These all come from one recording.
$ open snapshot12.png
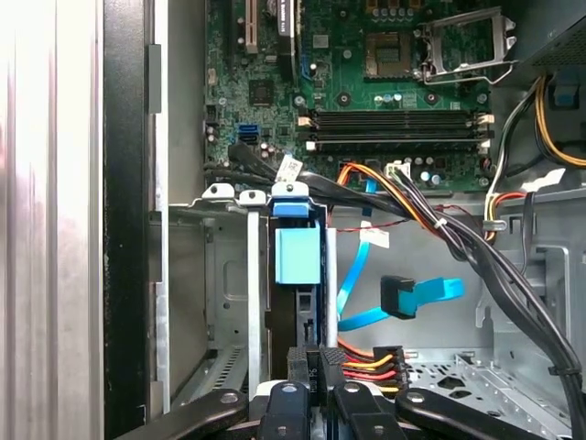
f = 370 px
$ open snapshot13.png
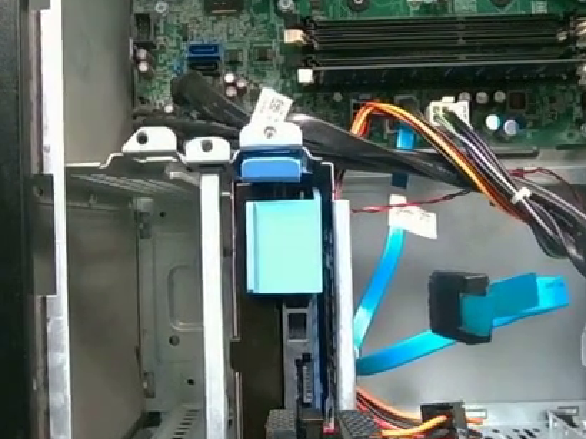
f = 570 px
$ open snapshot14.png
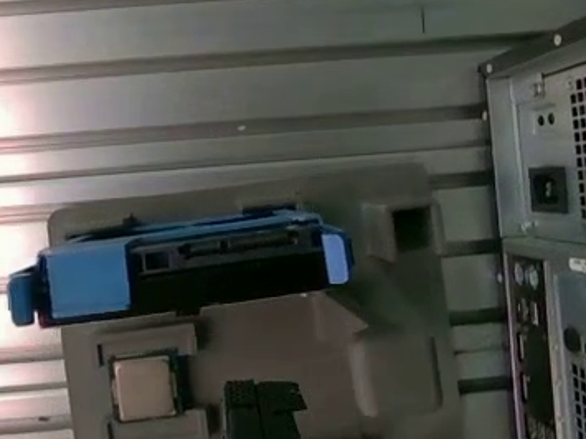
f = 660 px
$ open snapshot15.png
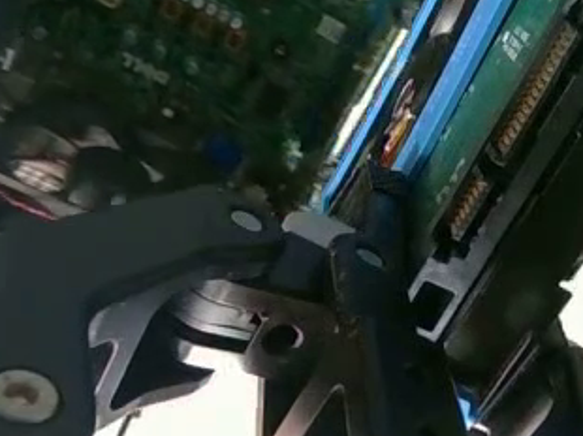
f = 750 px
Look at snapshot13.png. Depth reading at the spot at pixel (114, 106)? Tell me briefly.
I'd estimate 0.264 m.

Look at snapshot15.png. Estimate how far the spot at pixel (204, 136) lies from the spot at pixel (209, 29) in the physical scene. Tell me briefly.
roughly 0.063 m

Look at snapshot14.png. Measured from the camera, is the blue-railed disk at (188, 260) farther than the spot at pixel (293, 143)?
no

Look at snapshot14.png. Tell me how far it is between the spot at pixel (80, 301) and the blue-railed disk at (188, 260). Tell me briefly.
I'd say 0.038 m.

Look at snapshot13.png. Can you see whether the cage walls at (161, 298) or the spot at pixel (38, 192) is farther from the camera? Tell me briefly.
I think the cage walls at (161, 298).

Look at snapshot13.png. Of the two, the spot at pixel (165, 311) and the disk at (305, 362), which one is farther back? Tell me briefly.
The spot at pixel (165, 311).

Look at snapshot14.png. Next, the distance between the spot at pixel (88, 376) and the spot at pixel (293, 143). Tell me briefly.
Estimated: 0.175 m.

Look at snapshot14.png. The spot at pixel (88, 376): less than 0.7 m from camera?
yes

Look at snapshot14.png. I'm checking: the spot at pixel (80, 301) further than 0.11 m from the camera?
yes

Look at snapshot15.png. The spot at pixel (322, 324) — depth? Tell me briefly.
Depth: 0.113 m.

